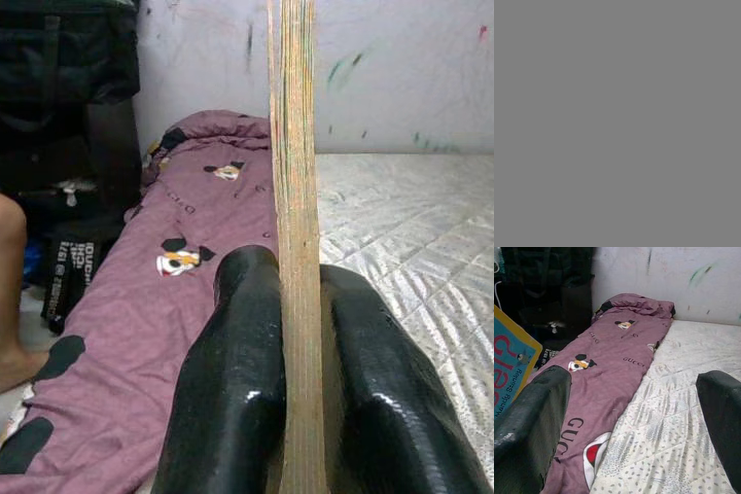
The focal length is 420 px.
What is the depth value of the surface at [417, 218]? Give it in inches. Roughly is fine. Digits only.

40

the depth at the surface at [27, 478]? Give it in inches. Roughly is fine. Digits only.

17

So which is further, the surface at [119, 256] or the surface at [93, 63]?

surface at [93, 63]

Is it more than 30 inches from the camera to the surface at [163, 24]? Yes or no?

Yes

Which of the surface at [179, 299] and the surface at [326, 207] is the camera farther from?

surface at [326, 207]

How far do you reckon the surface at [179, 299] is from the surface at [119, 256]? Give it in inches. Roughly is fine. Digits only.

8

